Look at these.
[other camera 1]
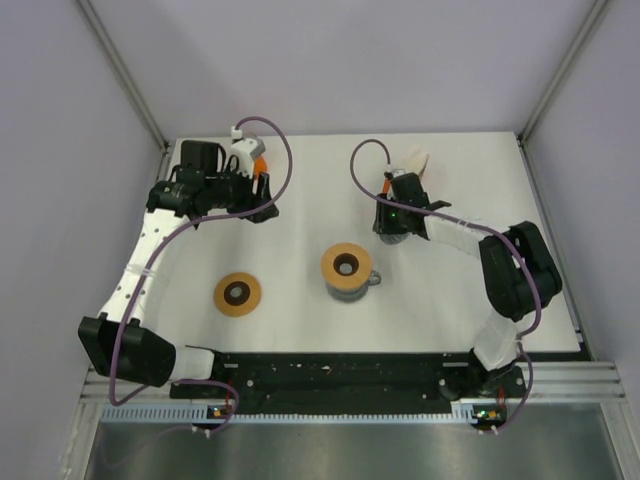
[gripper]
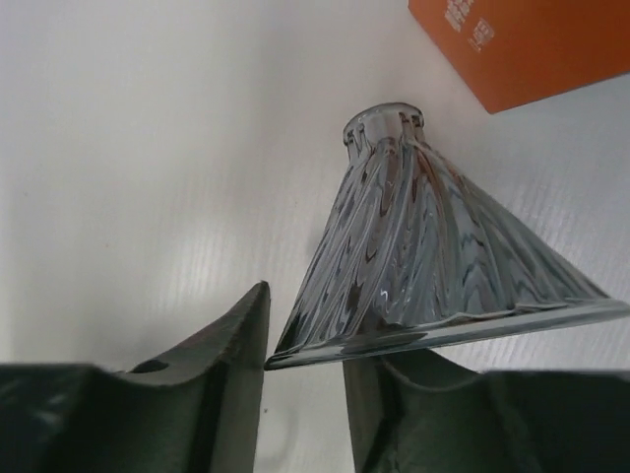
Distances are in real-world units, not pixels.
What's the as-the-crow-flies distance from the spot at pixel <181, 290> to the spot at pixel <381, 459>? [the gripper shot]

161 mm.

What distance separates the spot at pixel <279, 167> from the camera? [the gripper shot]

178 mm.

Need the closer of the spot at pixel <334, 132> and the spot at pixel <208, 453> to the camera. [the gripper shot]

The spot at pixel <208, 453>.

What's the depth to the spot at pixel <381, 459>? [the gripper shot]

68 mm.

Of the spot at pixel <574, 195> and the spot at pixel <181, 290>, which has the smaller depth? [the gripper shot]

The spot at pixel <574, 195>.

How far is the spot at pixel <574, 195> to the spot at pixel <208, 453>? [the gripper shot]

157 mm.

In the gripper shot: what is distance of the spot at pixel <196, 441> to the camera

56 mm.

